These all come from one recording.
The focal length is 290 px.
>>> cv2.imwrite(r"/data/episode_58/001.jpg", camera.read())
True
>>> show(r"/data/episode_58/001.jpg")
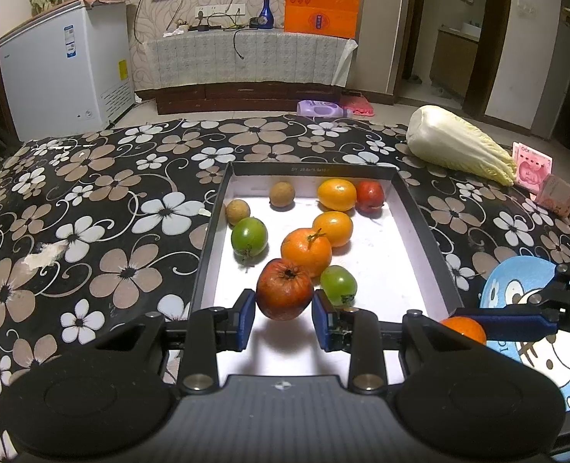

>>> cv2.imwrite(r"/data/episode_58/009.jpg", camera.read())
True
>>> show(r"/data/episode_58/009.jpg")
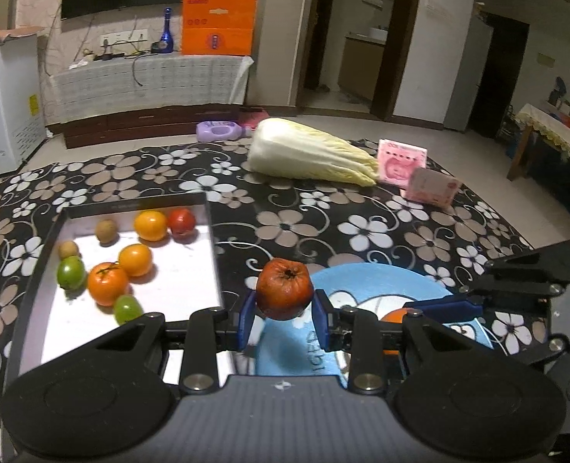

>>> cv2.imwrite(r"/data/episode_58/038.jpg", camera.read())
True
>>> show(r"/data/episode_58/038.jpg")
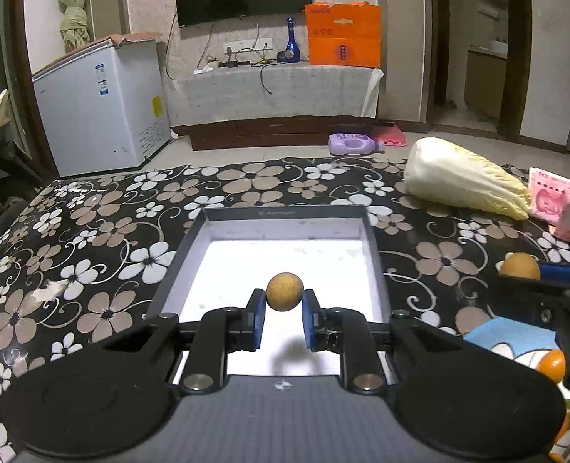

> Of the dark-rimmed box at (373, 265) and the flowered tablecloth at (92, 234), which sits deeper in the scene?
flowered tablecloth
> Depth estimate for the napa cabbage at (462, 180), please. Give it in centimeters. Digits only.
31.0
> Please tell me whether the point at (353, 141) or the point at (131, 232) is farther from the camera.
point at (353, 141)
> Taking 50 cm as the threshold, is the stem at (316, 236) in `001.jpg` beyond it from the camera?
No.
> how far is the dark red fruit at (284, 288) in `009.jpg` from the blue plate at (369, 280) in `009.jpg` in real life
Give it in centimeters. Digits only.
13.5
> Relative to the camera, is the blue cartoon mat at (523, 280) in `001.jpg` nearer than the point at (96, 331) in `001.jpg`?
No.
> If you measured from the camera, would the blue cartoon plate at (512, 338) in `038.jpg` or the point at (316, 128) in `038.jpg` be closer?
blue cartoon plate at (512, 338) in `038.jpg`
